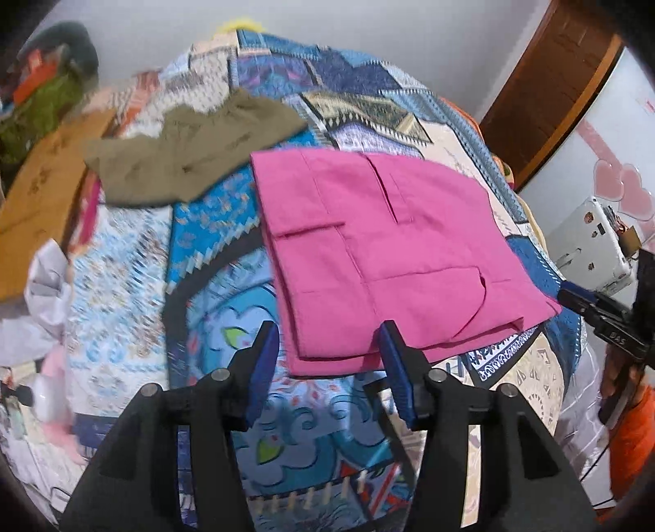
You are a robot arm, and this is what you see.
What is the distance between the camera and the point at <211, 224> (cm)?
Approximately 23.2 cm.
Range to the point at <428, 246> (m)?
Approximately 0.171 m.
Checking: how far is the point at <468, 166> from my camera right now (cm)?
Approximately 41.1 cm.
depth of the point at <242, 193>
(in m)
Approximately 0.236 m.
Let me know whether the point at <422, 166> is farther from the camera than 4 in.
Yes.
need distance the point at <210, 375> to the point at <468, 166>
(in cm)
Approximately 51.5 cm.
